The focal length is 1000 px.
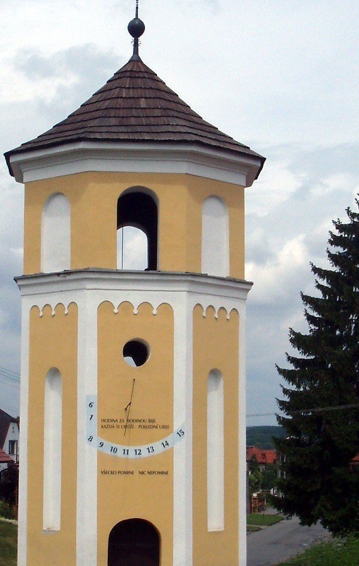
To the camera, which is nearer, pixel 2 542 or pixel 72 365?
pixel 72 365

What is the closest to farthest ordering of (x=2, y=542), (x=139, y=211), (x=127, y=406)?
(x=127, y=406)
(x=139, y=211)
(x=2, y=542)

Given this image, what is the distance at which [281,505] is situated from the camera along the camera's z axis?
35049 millimetres

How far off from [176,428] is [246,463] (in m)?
1.89

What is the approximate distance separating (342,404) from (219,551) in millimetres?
17951

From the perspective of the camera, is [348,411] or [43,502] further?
[348,411]

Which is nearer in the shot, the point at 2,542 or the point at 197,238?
the point at 197,238

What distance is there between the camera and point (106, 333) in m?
17.1

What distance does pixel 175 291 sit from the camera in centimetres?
1727

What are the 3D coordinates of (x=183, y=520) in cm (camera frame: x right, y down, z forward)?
(7, 401, 1671)

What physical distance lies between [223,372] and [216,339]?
625 mm

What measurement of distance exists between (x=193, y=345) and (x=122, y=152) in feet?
11.8

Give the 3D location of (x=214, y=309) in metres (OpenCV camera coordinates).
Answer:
(0.62, 0.47, 17.84)

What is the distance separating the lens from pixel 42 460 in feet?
57.5

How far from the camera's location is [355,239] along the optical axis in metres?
36.9

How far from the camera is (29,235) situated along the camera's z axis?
60.7 ft

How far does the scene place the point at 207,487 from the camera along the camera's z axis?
1744cm

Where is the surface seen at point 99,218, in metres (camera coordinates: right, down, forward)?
(-1.41, -1.13, 17.50)

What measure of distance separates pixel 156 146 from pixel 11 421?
59.4m

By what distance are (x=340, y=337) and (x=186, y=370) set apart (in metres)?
19.4

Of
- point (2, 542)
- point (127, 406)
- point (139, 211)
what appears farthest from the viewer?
point (2, 542)

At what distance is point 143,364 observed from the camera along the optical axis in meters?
17.2

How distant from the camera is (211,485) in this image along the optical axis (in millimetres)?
17582
